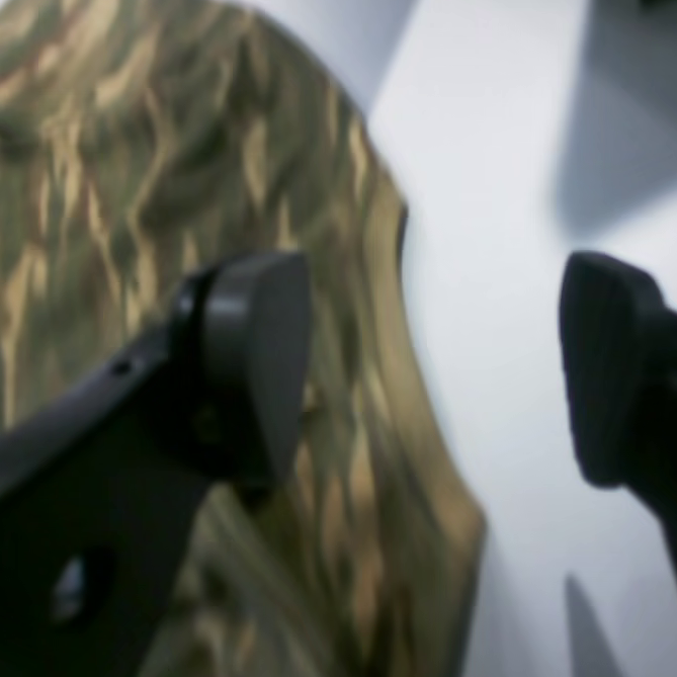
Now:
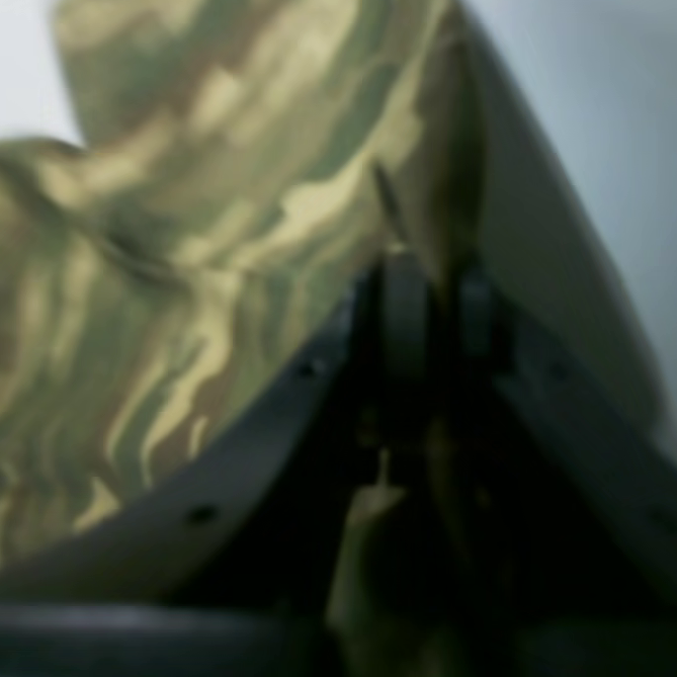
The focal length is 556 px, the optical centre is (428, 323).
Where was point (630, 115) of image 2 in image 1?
[274, 0]
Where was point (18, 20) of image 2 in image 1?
out of view
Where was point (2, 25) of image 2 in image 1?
out of view
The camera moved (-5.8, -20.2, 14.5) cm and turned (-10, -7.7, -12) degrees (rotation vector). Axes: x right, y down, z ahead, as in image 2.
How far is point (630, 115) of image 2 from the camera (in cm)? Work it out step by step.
In image 1: (274, 0)
Lens distortion: small
With the camera's turn undone = (274, 0) rotated by (10, 7.7, 12) degrees = (425, -158)
Shift in y = -158 - 115 = -273 px
Pixels from centre = -158 - 323 = -481 px
Depth = (focal length * move down - pixels from centre * move ahead) / shift = (556 * (-20.2) - (-481) * 14.5) / (-273) = (-11231.2 - (-6974.5)) / (-273) = -4256.7 / (-273) = 15.6 cm
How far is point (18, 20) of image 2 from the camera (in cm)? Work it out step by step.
In image 1: out of view, so can't triangulate
Depth by eye ~ 28.9 cm
